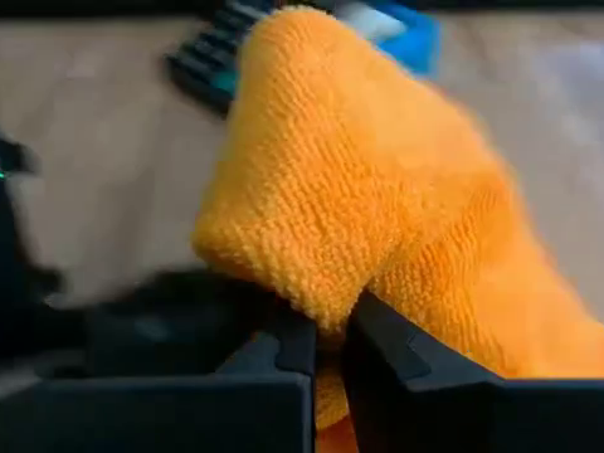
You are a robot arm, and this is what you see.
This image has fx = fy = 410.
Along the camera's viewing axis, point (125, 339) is 0.093m out.
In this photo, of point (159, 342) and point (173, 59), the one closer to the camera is point (159, 342).
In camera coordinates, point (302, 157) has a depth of 0.085m.
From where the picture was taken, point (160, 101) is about 0.295m away.
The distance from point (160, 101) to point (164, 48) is 0.081m.
